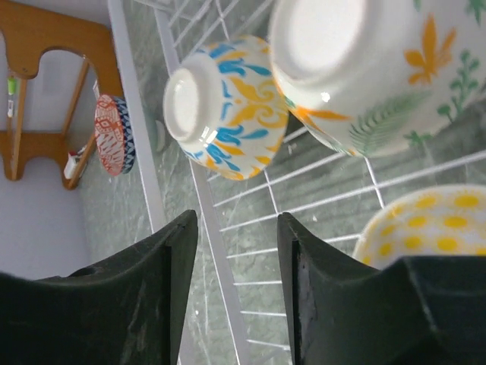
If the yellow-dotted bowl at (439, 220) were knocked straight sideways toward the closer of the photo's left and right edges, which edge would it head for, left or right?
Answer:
right
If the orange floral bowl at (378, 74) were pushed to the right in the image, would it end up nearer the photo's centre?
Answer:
no
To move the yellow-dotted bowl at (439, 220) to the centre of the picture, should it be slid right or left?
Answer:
left
